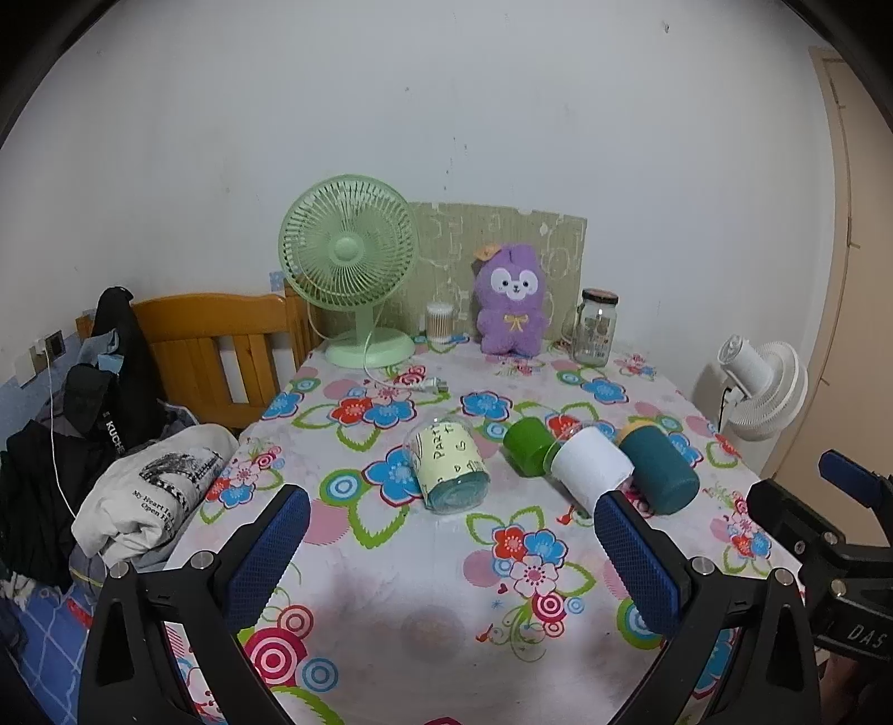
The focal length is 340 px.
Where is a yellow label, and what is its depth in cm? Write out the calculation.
Location: (450, 470)
Endpoints: (414, 469), (473, 440)
Apparent size = sqrt((473 - 414)^2 + (469 - 440)^2) = 66 px
Real size ≈ 6.0 cm
Distance from the camera = focal length * real size / apparent size = 340 * 6.0 / 66 = 30.9 cm
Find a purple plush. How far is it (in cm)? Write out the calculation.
Location: (511, 307)
Endpoints: (477, 302), (544, 299)
Apparent size = sqrt((544 - 477)^2 + (302 - 299)^2) = 67 px
Real size ≈ 13.1 cm
Distance from the camera = focal length * real size / apparent size = 340 * 13.1 / 67 = 66.5 cm
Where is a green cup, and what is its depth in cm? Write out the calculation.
Location: (528, 445)
Endpoints: (513, 423), (547, 471)
Apparent size = sqrt((547 - 513)^2 + (471 - 423)^2) = 59 px
Real size ≈ 6.3 cm
Distance from the camera = focal length * real size / apparent size = 340 * 6.3 / 59 = 36.3 cm
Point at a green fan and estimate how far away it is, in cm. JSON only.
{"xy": [352, 268], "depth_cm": 46.7}
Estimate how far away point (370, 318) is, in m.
0.62
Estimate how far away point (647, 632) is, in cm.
18.8
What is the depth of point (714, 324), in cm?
73.2
